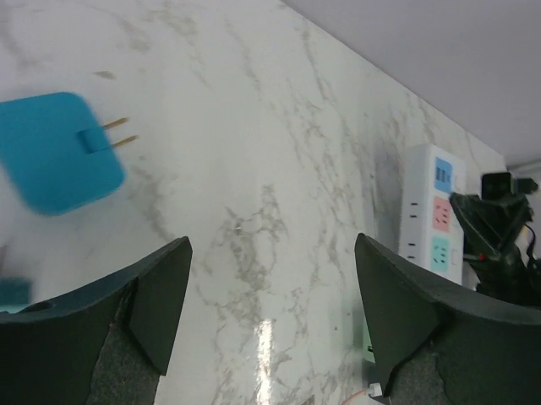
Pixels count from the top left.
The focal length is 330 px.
(1) How long would a straight line from the spot at (140, 322) to the spot at (319, 283) be, in centimeters?
Solution: 23.4 cm
(2) I'm checking: the spot at (341, 179) further than 15 cm from the camera? (yes/no)
Solution: Yes
(3) how much behind the spot at (140, 322) is the spot at (209, 288)
In centimeters, please.
Solution: 14.7 cm
(4) Camera distance of the spot at (437, 46), in centimeters?
Solution: 42.8 cm
(5) Which sits closer to the camera, the spot at (178, 204) or the spot at (48, 226), in this frame?
Solution: The spot at (48, 226)
(6) The spot at (319, 283) — depth, in centimeters?
Solution: 30.9 cm
